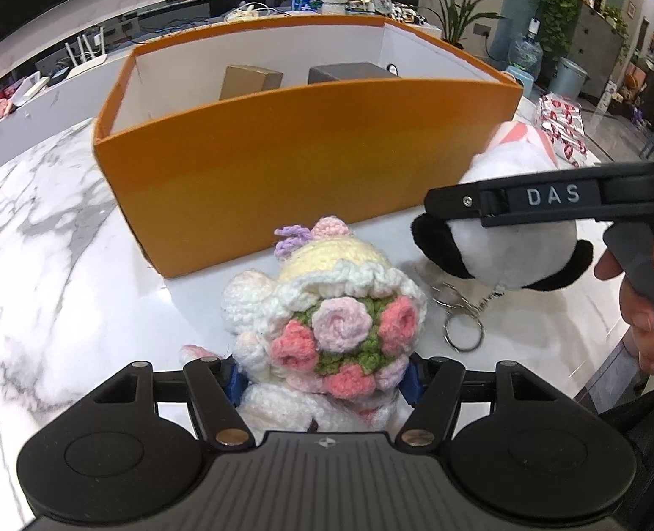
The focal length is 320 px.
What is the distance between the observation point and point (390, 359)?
10.0cm

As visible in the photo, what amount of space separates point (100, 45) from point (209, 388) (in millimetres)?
1687

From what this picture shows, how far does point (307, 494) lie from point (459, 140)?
240 mm

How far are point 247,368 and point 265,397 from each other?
11 mm

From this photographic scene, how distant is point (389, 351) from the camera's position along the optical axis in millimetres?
97

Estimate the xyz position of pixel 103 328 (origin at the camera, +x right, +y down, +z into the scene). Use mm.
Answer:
(-157, 43, 177)

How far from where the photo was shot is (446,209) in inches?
5.84

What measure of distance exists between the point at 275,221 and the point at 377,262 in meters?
0.119

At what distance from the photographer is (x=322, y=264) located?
0.320 ft

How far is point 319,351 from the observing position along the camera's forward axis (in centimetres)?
9.4

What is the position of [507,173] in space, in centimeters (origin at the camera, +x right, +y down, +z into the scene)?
(9.5, -4.8, 14.1)

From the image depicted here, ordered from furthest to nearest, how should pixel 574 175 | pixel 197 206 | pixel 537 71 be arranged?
pixel 537 71, pixel 197 206, pixel 574 175

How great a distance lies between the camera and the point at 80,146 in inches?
12.29

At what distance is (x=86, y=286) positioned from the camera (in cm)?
19.5

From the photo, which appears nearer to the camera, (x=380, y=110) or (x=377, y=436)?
(x=377, y=436)

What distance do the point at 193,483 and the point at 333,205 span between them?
192 millimetres

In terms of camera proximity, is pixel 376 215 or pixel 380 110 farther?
pixel 376 215

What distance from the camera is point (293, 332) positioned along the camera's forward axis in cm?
9.1

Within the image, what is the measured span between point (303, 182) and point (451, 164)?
12.6cm

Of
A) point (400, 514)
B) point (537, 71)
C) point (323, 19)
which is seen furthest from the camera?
point (537, 71)

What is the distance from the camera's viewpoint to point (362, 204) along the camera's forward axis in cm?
22.7

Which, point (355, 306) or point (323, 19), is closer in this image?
point (355, 306)

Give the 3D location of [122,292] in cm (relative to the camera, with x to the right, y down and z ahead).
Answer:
(-15.0, 1.9, 19.5)
